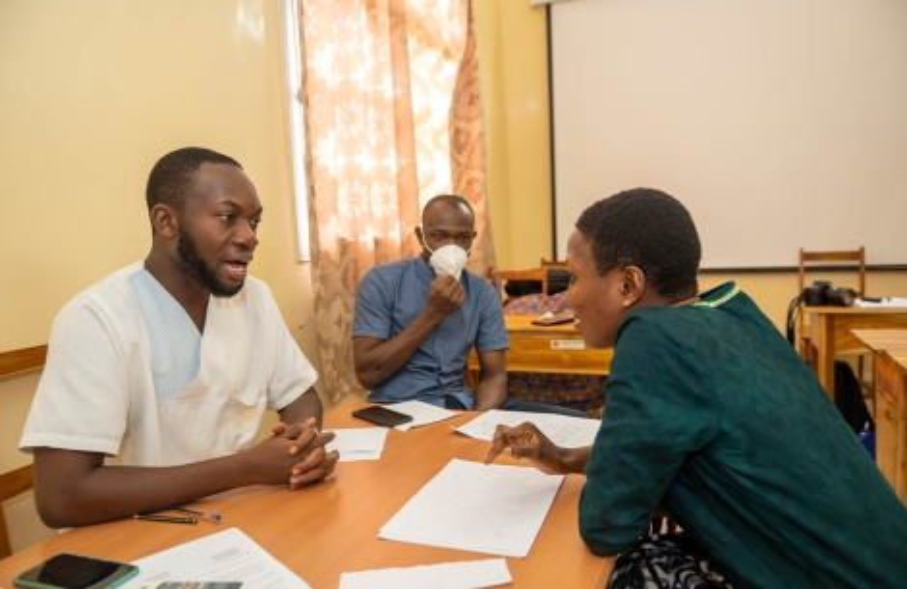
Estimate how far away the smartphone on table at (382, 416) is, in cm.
162.9
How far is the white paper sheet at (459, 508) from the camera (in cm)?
107.9
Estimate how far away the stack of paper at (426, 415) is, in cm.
167.0
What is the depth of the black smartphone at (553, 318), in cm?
289.5
